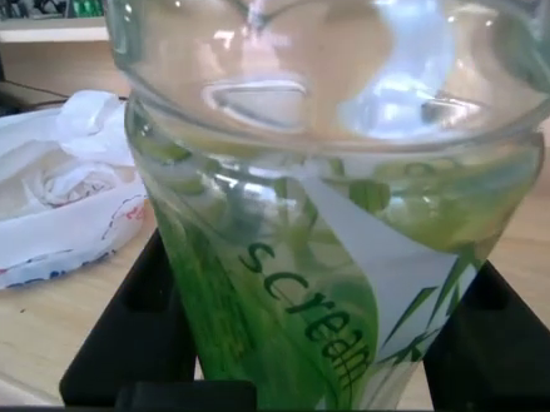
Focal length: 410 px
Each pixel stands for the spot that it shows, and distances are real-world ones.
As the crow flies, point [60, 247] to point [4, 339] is 8.6cm.
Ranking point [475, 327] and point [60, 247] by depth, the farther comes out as point [60, 247].
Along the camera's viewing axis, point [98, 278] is 37.3cm out.
